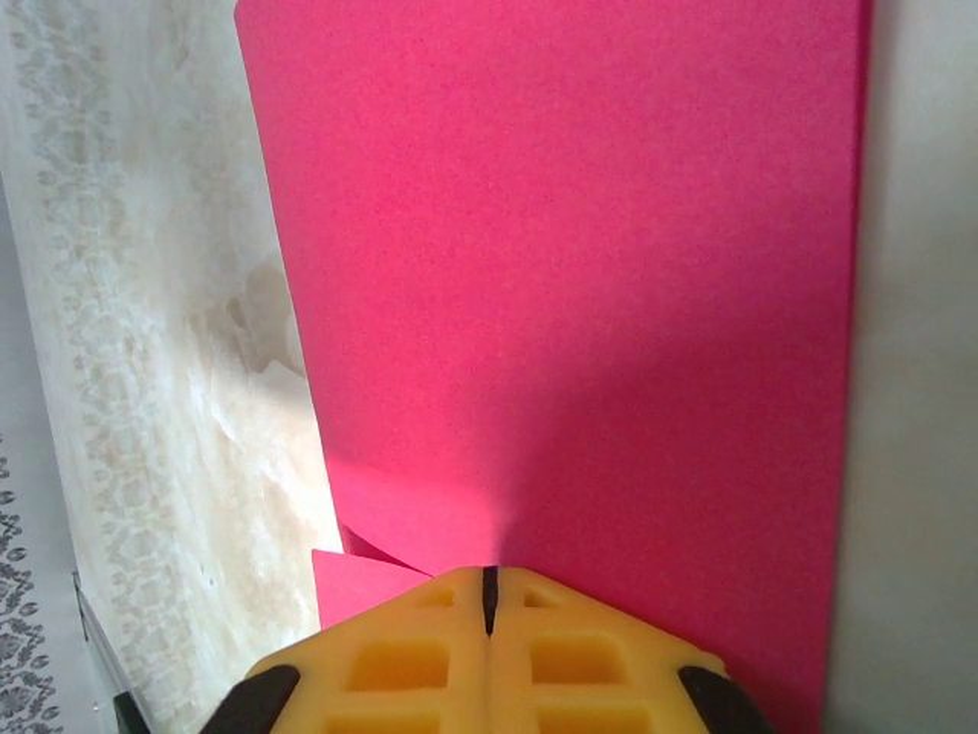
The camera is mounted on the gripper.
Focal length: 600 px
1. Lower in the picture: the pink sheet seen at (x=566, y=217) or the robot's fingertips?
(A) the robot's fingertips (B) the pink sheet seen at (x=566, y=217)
A
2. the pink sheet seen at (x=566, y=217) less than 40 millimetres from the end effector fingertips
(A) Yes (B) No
B
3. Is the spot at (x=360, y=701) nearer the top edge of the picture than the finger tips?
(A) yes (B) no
B
